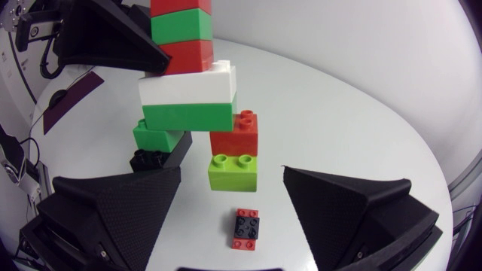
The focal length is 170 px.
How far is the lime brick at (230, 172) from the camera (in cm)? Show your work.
Real size ~ 3.1 cm
Opposite edges: (208, 172), (256, 173)
Size in the image = sqrt((256 - 208)**2 + (173 - 172)**2) = 48 px
Distance from the camera = focal length * real size / size in the image = 170 * 3.1 / 48 = 11.0 cm
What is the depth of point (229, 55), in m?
0.612
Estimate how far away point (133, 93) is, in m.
0.454
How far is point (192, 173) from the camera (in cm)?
29.1
